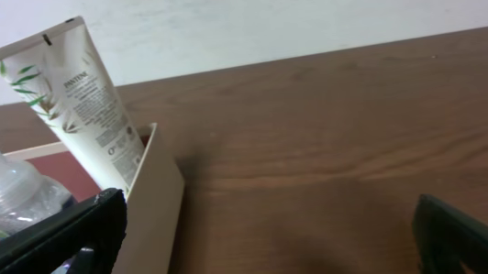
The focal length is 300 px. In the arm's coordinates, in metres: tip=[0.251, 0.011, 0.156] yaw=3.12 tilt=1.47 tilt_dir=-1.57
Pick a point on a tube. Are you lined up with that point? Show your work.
Tube: at (51, 68)
Going straight down, the gripper lands: below the picture
Offset right in the picture ≈ -0.158 m
Offset up in the picture ≈ 0.139 m
Picture right, in the arm's axes = (cos(yaw), sin(yaw)) = (cos(3.12), sin(3.12)) = (-1.000, 0.022)
Picture up, in the arm's axes = (-sin(yaw), cos(yaw)) = (-0.022, -1.000)
Move = offset right · picture right + offset up · picture up = -0.158 · (-1.000, 0.022) + 0.139 · (-0.022, -1.000) = (0.155, -0.142) m
Target = tip + move = (0.251, 0.011) + (0.155, -0.142) = (0.406, -0.131) m
Length of the move = √(0.155² + (-0.142)²) = 0.210 m
Lined up (within 0.02 m)? 0.210 ≥ 0.02, so no
